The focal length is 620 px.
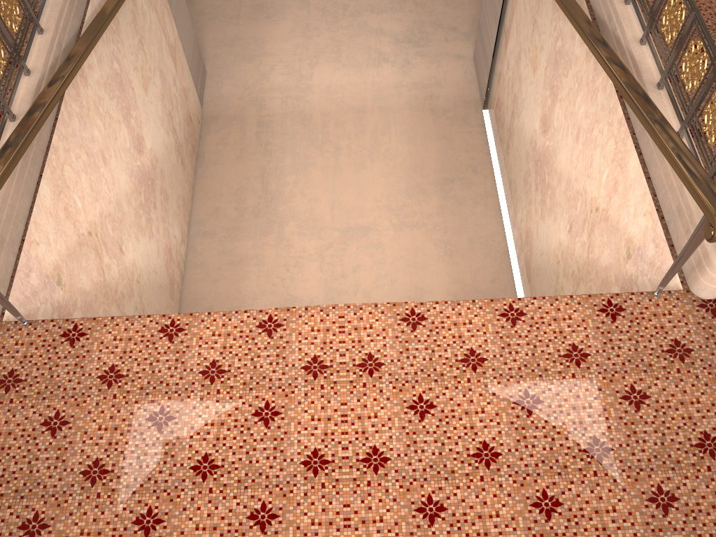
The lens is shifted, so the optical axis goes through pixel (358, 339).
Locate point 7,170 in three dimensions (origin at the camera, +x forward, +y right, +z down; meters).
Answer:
(3.38, -1.93, -0.93)

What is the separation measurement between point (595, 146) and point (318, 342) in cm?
287

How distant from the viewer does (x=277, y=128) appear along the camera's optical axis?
846 cm

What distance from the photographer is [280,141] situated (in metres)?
8.34

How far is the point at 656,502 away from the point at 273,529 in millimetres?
1876

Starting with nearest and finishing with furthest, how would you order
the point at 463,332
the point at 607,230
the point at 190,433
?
the point at 190,433 < the point at 463,332 < the point at 607,230

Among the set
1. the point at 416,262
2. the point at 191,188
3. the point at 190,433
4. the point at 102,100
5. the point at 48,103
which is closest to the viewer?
the point at 190,433

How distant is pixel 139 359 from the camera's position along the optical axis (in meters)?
3.47

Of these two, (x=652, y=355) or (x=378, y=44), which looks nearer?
(x=652, y=355)

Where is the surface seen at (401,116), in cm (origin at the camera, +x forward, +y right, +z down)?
(850, 60, -307)

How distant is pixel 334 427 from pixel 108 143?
3587mm

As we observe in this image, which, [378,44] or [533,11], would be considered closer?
[533,11]

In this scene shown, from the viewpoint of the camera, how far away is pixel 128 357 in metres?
3.47

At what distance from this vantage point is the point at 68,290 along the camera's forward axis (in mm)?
4435

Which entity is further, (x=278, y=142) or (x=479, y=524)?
(x=278, y=142)

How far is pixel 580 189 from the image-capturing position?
515 cm

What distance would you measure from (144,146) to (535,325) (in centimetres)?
454

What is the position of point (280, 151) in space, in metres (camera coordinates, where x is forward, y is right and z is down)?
(8.26, -1.04, -2.52)

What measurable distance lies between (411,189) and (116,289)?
4047mm

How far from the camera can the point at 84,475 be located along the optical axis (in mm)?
3160

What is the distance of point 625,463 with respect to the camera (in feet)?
10.2

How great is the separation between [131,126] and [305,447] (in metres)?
4.14

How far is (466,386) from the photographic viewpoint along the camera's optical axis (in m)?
3.33
